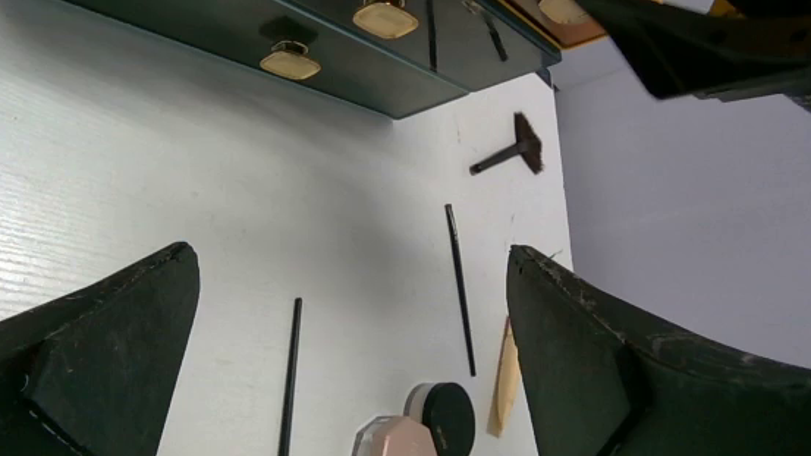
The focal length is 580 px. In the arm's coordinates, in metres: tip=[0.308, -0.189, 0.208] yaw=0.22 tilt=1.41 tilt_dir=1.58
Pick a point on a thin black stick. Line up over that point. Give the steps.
Thin black stick: at (298, 305)
Spot straight below the gripper: (27, 339)
Error right in the image ≈ 0.160 m
Error up in the image ≈ 0.044 m
Image right, in the arm's axes = (cos(yaw), sin(yaw)) = (cos(0.22), sin(0.22)) = (0.976, 0.218)
Image up, in the arm's axes = (-sin(yaw), cos(yaw)) = (-0.218, 0.976)
Move = error right * image right + error up * image up = 0.160 * (0.976, 0.218) + 0.044 * (-0.218, 0.976) = (0.147, 0.078) m
Goal = tip + move = (0.308, -0.189) + (0.147, 0.078) = (0.455, -0.111) m
Distance to move = sqrt(0.147^2 + 0.078^2) = 0.166 m
Already lined up (within 0.02 m)? 0.166 >= 0.02, so no
